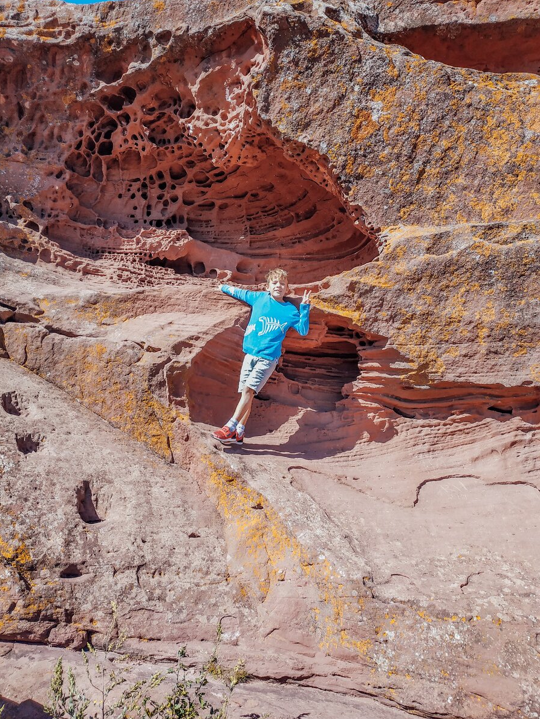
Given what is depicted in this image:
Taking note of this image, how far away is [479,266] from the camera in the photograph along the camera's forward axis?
13.7ft

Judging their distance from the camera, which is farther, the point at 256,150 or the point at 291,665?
the point at 256,150

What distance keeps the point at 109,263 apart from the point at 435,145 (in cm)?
350

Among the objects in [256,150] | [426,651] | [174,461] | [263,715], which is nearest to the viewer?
[263,715]

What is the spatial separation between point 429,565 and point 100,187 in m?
5.13

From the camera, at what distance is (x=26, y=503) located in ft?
9.99

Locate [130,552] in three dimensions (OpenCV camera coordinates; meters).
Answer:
(-0.85, 1.18, 3.10)

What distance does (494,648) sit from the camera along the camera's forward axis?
2777 millimetres

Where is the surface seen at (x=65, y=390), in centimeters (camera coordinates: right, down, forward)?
(-174, 26, 432)

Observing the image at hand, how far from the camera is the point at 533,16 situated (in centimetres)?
561

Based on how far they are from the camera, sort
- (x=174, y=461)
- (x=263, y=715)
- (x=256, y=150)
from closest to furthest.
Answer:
1. (x=263, y=715)
2. (x=174, y=461)
3. (x=256, y=150)

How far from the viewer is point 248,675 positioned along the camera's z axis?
273 cm

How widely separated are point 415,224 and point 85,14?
4.08m

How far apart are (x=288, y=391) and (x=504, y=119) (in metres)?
3.13

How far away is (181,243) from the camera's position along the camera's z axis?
5.59 m

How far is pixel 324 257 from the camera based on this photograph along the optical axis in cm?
567

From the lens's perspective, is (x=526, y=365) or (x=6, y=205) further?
(x=6, y=205)

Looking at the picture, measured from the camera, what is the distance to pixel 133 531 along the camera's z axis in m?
3.24

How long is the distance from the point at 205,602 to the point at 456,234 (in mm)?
3423

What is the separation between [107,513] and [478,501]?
8.97ft

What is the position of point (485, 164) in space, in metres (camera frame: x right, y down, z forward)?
(1.89, -1.71, 4.45)

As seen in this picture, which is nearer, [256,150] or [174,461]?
[174,461]

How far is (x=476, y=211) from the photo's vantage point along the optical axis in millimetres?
4432
